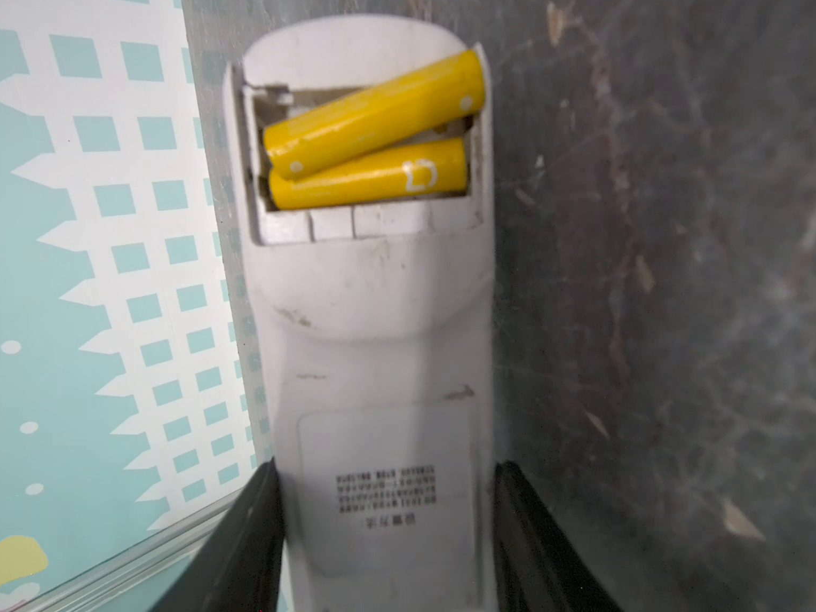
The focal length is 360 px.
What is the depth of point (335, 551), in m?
0.086
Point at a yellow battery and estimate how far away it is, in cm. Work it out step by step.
Pixel: (376, 117)
Opposite edges: (269, 157), (483, 76)
Size in the image = sqrt((483 - 269)^2 + (157 - 76)^2) = 229 px
Real size ≈ 4.3 cm
Depth = focal length * real size / size in the image = 360 * 4.3 / 229 = 6.8 cm
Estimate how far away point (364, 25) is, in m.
0.070
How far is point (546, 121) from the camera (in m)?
0.074
